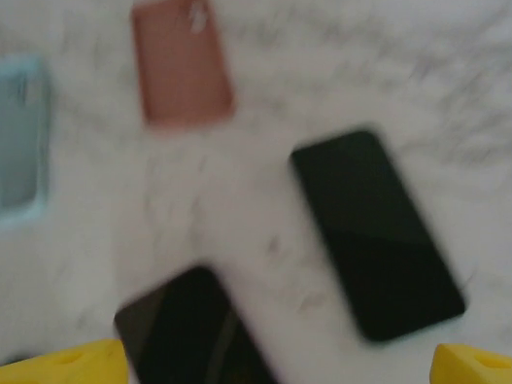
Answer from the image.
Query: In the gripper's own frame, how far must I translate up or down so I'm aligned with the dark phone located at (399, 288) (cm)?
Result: down: 6.7 centimetres
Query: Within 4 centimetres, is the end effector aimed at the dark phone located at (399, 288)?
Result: no
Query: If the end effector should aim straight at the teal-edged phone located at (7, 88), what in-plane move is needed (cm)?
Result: left: 23.4 centimetres, up: 3.4 centimetres
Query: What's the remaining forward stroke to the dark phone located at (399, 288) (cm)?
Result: about 12.4 centimetres
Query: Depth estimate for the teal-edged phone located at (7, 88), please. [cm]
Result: about 32.3 centimetres
